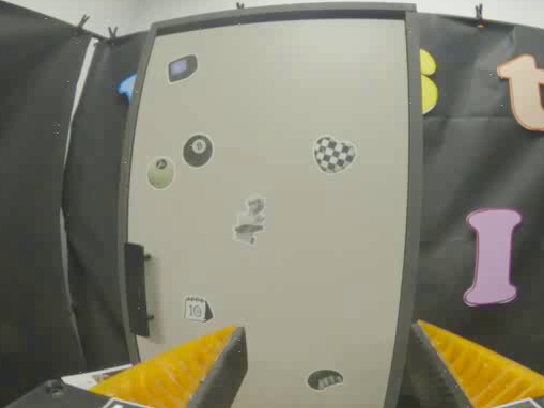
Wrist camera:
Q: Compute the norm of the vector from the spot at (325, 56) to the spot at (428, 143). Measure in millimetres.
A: approx. 598 mm
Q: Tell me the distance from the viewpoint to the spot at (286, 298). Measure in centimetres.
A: approx. 41.4 cm
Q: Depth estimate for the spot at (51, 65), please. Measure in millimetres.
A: approx. 961 mm
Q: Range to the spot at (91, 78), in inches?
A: approx. 44.3 in
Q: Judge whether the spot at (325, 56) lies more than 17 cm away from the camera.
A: yes
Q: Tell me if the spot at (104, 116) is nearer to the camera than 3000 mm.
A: yes
